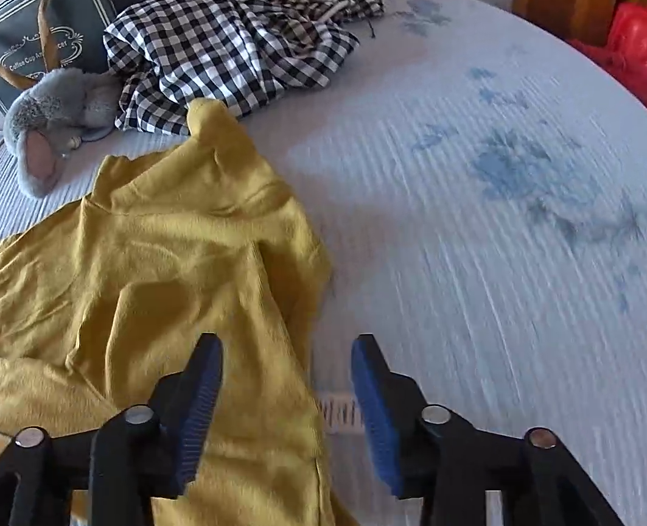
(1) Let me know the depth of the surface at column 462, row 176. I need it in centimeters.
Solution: 25 centimeters
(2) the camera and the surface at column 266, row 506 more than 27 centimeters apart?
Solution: no
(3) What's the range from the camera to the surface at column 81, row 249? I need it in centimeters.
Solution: 24 centimeters
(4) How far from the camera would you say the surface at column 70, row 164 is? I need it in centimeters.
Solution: 32 centimeters
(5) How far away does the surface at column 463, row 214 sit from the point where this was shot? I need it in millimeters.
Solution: 236 millimeters
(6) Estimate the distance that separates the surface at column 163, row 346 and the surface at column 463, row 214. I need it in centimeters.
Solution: 20 centimeters
